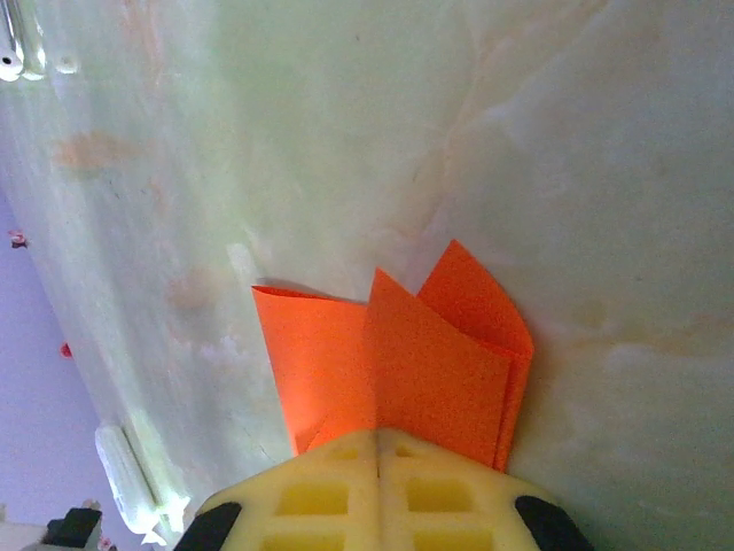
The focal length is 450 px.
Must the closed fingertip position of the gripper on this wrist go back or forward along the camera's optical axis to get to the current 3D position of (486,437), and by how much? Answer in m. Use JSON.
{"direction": "back", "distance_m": 0.022}

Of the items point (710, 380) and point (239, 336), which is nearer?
point (710, 380)

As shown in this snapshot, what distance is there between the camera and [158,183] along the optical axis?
0.15 m

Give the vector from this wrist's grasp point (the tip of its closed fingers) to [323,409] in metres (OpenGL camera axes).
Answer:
(-0.013, 0.005, -0.013)

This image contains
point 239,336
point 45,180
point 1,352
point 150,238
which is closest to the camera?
point 239,336

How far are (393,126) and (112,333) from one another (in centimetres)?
30.0

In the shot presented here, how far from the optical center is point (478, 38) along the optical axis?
5.3 cm

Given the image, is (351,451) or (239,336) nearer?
(351,451)

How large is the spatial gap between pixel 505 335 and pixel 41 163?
35.0 centimetres

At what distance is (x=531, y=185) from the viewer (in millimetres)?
54

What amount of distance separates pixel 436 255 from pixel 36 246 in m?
0.57

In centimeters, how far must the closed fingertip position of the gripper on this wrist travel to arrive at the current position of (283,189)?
5.8

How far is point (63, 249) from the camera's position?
0.34 m

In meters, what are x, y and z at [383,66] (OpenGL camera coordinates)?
(0.002, 0.031, -0.065)

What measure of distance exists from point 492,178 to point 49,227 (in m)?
0.42

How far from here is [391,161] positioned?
0.227 ft

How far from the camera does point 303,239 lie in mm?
94

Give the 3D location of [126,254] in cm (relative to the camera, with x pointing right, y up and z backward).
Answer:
(-11.3, 1.0, -20.6)

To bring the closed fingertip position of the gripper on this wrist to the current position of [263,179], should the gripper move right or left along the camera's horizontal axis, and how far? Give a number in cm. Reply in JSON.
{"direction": "left", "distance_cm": 2.5}

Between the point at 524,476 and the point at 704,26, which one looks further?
the point at 524,476

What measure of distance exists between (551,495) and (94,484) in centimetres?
74.5

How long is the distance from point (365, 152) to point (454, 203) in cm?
1.9

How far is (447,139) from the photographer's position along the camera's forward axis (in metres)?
0.06

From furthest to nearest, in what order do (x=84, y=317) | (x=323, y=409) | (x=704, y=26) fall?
(x=84, y=317) > (x=323, y=409) > (x=704, y=26)

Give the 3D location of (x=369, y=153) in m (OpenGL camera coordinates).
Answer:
(0.000, 0.020, -0.072)

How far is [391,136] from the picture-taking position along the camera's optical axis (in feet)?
0.22

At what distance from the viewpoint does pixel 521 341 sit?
61 millimetres
